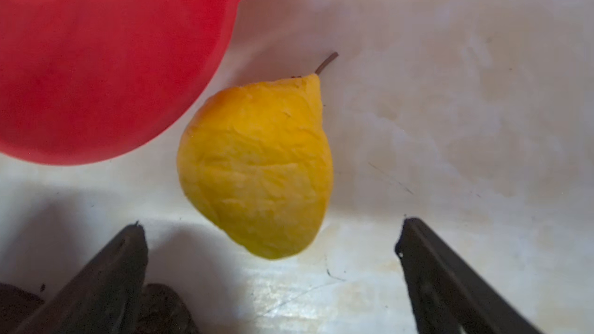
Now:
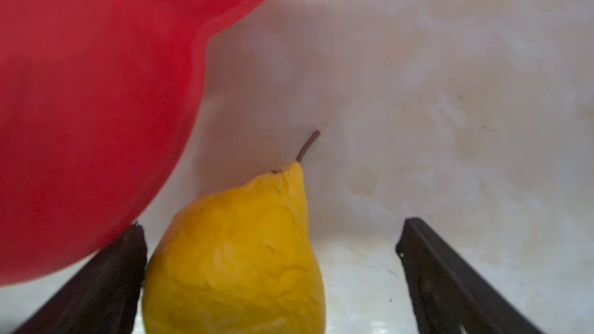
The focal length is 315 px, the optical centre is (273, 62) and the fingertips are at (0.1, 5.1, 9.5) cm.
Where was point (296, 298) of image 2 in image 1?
[306, 152]
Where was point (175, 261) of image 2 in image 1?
[207, 118]
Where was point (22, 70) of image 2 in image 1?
[78, 2]
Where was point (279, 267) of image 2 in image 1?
[293, 127]
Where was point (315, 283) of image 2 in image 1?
[324, 151]
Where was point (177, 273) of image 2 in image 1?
[208, 124]
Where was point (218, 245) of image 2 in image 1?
[243, 106]
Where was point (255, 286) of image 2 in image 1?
[272, 135]
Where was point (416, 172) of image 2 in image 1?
[439, 104]
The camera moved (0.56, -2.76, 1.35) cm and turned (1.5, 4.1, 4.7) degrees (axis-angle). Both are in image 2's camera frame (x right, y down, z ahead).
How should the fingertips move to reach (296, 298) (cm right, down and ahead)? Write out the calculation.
In image 1: (306, 152)
Lens distortion: small
Without the rotation = (306, 152) rotated by (-1.5, -4.1, -4.7) degrees = (291, 158)
Shift in y = 158 − 298 = -140 px
Pixels from centre = 158 − 62 = 96 px
Depth = (focal length × move down − pixels from centre × move ahead) ÷ shift = (315 × (-2.76) − 96 × 1.35) ÷ (-140) = (-869.4 − 129.6) ÷ (-140) = -999 ÷ (-140) = 7.1 cm
Right of the camera ≈ 0.5 cm
Down from the camera ≈ 5.0 cm
From the fingertips = (right, down, depth) − fingertips = (0.5, 5.0, 7.1) − (0.1, 5.1, 9.5) = (0.4, -0.1, -2.4) cm
Is that point where the fingertips would close? maybe
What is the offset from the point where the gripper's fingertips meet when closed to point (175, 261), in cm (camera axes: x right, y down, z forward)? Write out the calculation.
In image 1: (207, 118)
Lens distortion: small
Without the rotation = (207, 118) rotated by (-1.5, -4.1, -4.7) degrees = (188, 134)
Shift in y = 134 − 261 = -127 px
Pixels from centre = 134 − 62 = 72 px
Depth = (focal length × move down − pixels from centre × move ahead) ÷ shift = (315 × (-2.76) − 72 × 1.35) ÷ (-127) = (-869.4 − 97.2) ÷ (-127) = -966.6 ÷ (-127) = 7.6 cm
Right of the camera ≈ -2.4 cm
Down from the camera ≈ 4.5 cm
From the fingertips = (right, down, depth) − fingertips = (-2.4, 4.5, 7.6) − (0.1, 5.1, 9.5) = (-2.5, -0.6, -1.9) cm
Is that point where the fingertips would close? maybe
